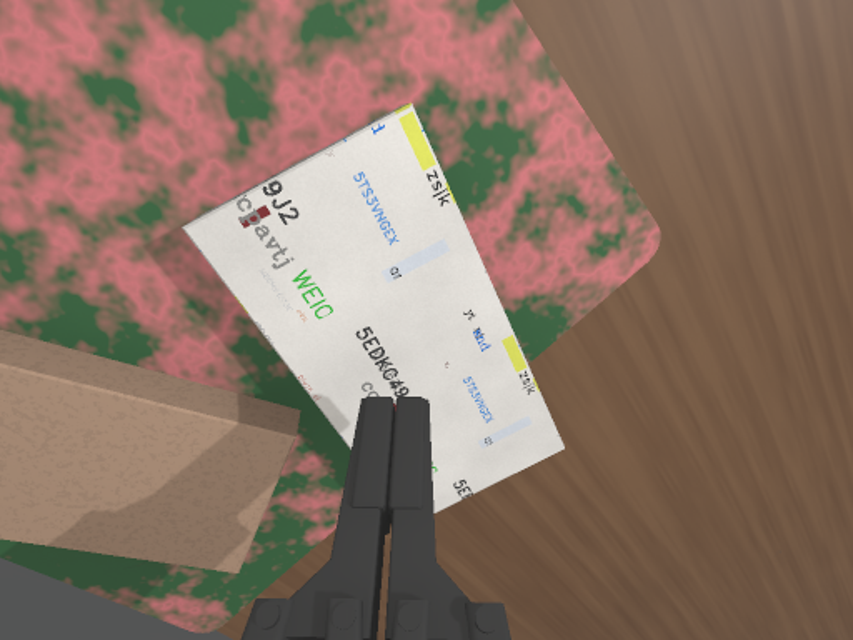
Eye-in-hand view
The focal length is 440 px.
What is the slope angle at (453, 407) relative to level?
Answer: 0°
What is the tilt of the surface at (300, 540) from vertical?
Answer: 90°
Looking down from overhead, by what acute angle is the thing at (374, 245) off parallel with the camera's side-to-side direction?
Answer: 64°
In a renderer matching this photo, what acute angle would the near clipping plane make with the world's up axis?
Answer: 64°
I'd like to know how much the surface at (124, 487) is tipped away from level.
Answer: 0°
